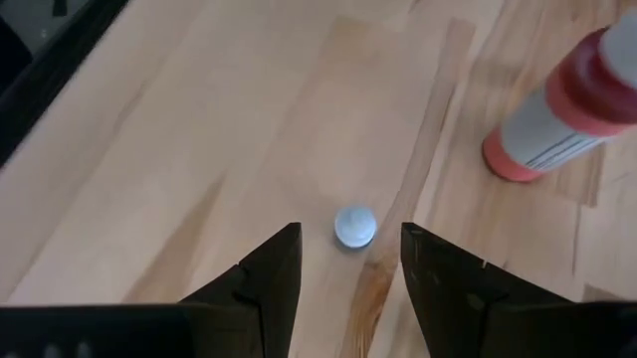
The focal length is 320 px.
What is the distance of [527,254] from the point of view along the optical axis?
16.1 cm

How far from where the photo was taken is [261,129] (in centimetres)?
18.7

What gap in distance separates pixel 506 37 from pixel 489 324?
204mm

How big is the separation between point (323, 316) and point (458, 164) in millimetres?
107

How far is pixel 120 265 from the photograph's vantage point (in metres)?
0.165

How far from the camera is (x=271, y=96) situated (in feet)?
0.634

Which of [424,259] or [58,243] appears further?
[58,243]

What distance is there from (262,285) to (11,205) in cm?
19.7

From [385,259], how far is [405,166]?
2.03 inches

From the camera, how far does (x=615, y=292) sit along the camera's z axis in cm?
15.4

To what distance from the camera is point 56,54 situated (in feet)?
0.685

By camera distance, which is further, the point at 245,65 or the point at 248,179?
the point at 245,65

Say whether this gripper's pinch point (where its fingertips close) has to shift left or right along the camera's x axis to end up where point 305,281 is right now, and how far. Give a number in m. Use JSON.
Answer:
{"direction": "left", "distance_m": 0.020}

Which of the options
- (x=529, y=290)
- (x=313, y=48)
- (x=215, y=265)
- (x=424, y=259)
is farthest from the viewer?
(x=313, y=48)

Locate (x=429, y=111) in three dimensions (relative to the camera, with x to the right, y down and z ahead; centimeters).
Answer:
(6.1, -3.9, 18.7)

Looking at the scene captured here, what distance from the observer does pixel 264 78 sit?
0.198 meters

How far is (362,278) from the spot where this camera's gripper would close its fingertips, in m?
0.059

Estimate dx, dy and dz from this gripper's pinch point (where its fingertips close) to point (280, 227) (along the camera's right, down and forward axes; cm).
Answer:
(-3.4, 0.7, 5.9)

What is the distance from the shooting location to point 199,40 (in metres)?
0.209

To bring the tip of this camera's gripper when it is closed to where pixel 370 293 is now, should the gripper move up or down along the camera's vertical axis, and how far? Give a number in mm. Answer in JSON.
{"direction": "down", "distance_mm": 37}

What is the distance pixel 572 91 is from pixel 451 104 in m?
0.079

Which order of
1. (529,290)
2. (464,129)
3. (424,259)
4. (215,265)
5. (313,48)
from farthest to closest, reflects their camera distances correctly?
(313,48), (464,129), (215,265), (424,259), (529,290)

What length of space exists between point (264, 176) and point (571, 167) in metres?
0.169

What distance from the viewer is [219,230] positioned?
16.9 cm

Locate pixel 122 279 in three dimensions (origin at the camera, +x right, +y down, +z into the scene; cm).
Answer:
(-10.3, 5.1, 16.2)

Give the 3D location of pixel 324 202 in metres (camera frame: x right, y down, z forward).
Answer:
(0.000, 0.012, 0.172)

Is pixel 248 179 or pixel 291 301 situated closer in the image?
pixel 291 301
